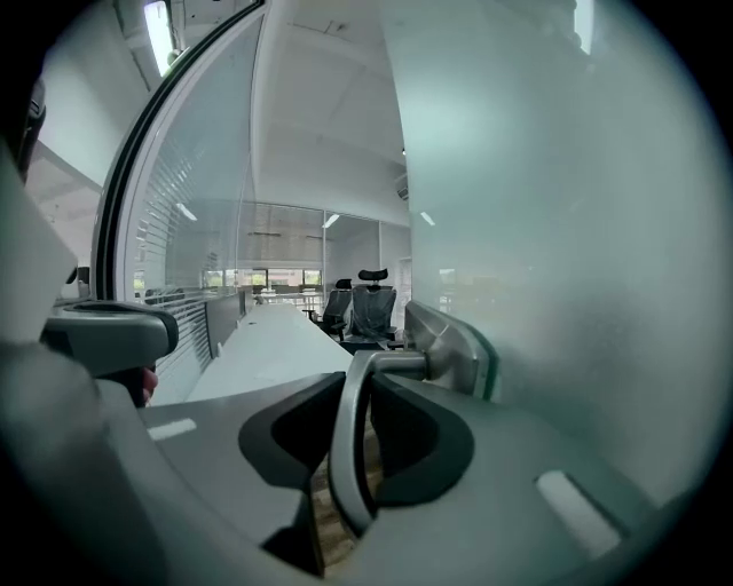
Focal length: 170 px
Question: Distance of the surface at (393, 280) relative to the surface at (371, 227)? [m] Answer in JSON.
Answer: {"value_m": 1.36}

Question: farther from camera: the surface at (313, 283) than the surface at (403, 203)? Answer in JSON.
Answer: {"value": false}

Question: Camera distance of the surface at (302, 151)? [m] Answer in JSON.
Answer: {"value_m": 2.87}

